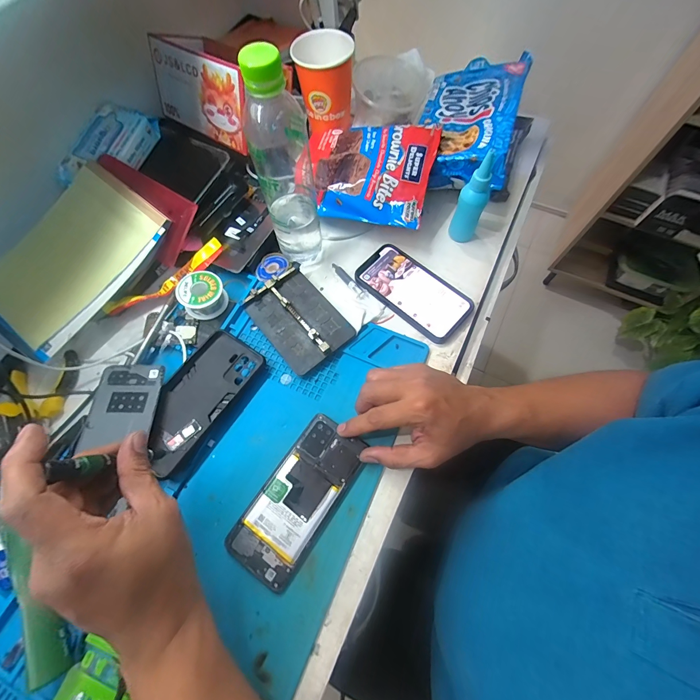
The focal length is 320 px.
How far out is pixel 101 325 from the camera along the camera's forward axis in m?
0.423

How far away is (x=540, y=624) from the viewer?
24.8 cm

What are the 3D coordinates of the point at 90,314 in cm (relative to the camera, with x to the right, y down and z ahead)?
(-31.6, -4.4, 39.3)

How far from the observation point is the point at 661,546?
0.208 m

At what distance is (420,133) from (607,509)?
46.4 cm

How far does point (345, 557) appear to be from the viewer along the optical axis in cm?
31.7

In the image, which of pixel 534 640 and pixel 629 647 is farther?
pixel 534 640

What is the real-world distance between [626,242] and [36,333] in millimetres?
1470

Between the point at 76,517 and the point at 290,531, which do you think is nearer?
the point at 76,517

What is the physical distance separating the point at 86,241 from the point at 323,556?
1.524 feet

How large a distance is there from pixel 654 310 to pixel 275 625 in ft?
4.304

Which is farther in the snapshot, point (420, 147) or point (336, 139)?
point (336, 139)

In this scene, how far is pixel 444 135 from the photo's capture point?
1.467 ft

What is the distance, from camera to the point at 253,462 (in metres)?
0.350

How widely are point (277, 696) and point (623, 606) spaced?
0.925 feet

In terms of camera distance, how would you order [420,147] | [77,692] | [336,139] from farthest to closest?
[336,139] → [420,147] → [77,692]

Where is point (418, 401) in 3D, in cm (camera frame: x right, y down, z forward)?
(6.4, 4.9, 30.4)

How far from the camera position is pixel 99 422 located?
344 millimetres

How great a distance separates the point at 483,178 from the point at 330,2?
50.0 centimetres

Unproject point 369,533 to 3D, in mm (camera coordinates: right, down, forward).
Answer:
(19, 184, 325)

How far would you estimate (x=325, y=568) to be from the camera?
1.021 ft

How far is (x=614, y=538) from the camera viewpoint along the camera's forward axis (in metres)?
0.236

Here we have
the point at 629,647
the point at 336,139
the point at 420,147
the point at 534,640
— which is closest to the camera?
the point at 629,647
